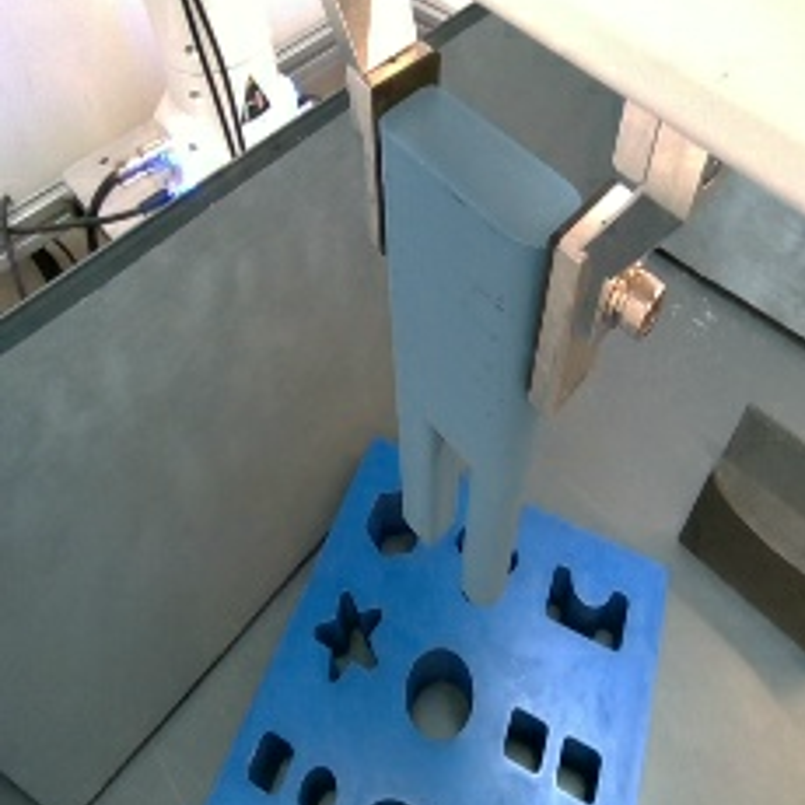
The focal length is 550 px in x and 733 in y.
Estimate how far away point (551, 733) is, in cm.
32.9
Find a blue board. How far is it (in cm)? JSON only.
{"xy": [554, 677], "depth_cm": 34.5}
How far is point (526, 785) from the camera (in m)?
0.32
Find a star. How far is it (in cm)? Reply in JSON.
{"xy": [348, 638], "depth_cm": 39.8}
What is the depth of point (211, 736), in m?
0.38
